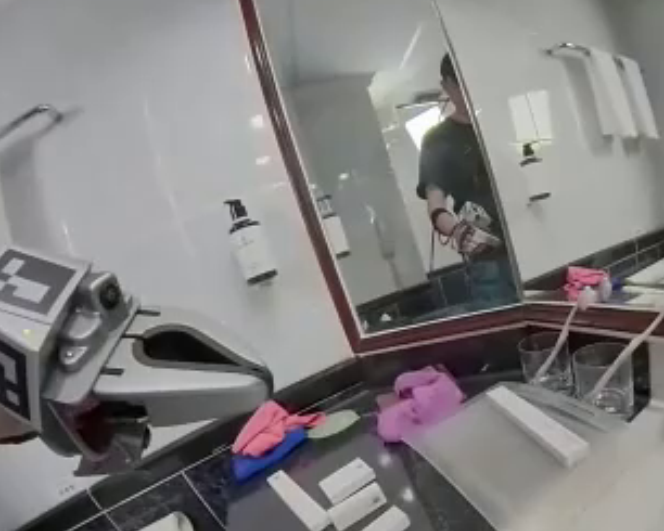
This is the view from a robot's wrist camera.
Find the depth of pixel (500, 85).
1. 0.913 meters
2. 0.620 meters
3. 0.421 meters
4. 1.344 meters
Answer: 1.
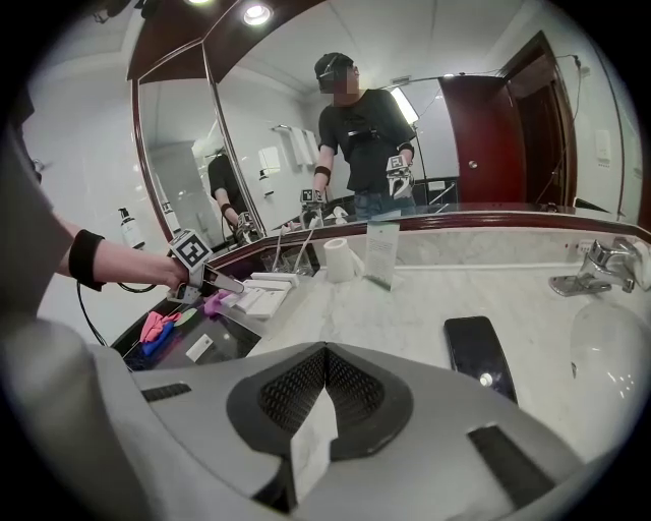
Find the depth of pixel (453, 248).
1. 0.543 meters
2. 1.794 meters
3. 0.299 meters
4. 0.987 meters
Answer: 3.
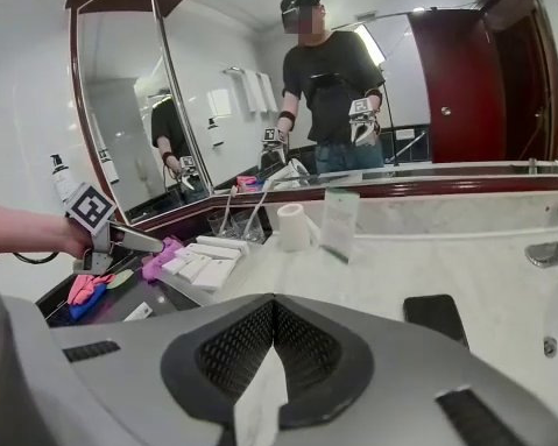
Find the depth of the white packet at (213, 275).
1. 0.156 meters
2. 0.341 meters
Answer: 2.
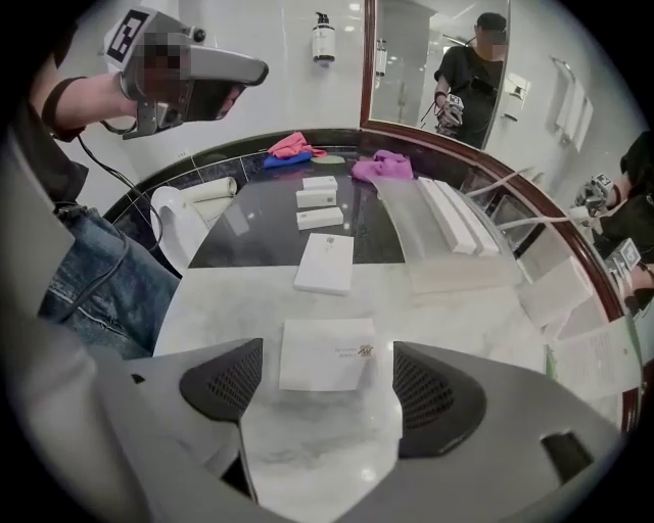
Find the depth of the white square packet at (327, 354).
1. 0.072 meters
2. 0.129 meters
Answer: 2.
